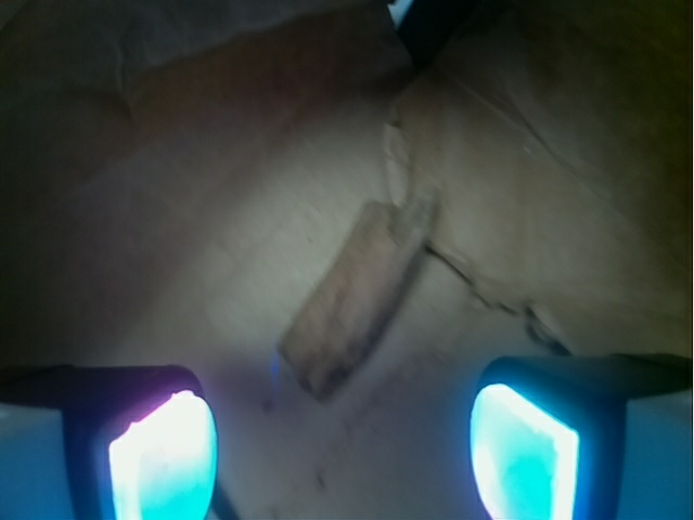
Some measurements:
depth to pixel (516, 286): 0.11 m
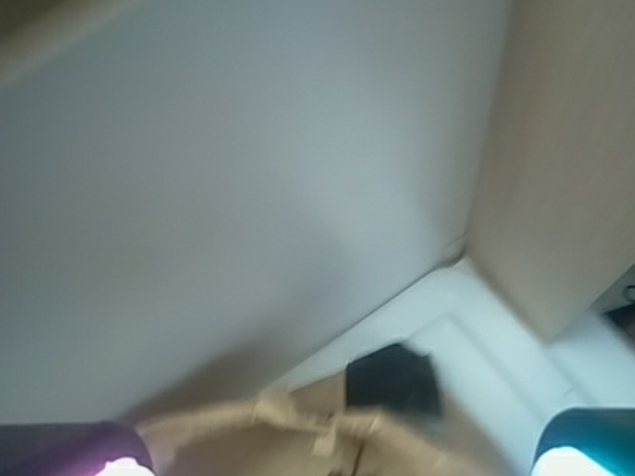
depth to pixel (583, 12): 0.15 m
